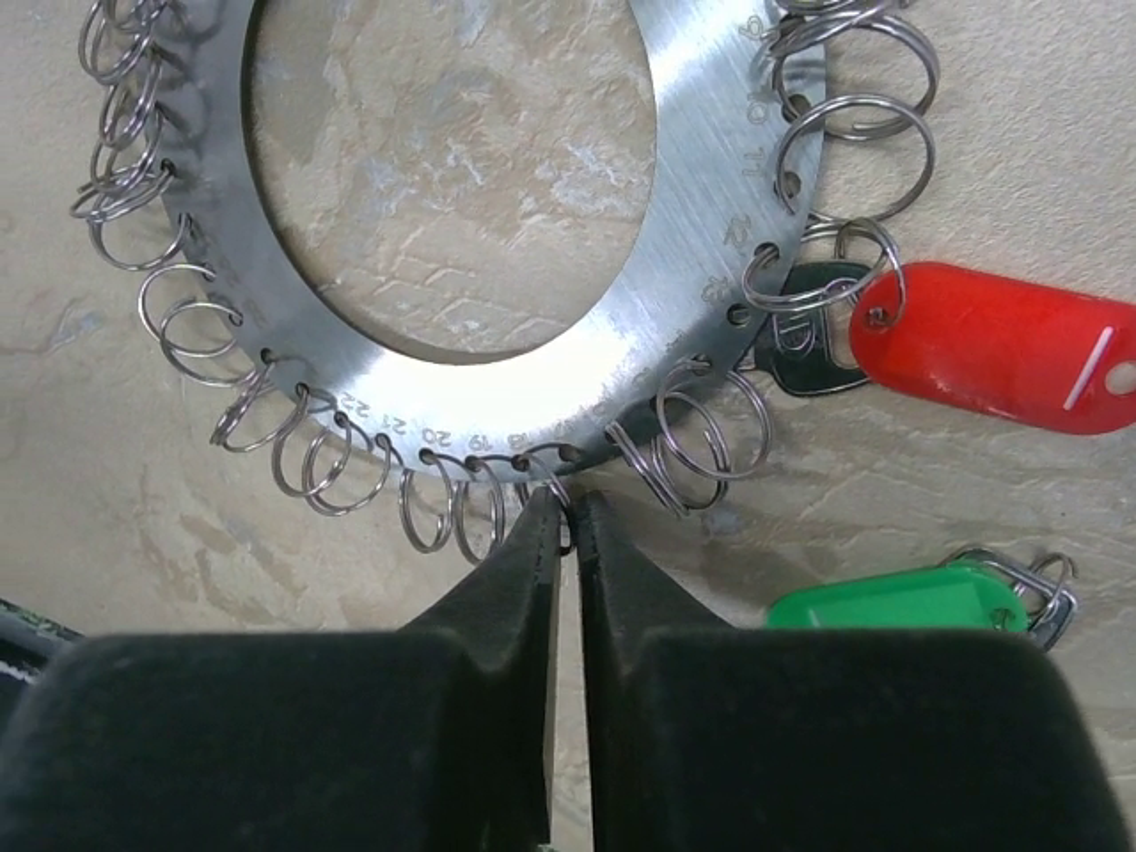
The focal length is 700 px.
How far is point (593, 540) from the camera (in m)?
0.111
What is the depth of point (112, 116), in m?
0.151
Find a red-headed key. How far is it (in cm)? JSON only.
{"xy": [987, 345], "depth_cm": 11.2}
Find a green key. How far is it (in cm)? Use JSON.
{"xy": [961, 593], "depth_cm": 12.9}
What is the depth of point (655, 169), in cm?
12.2
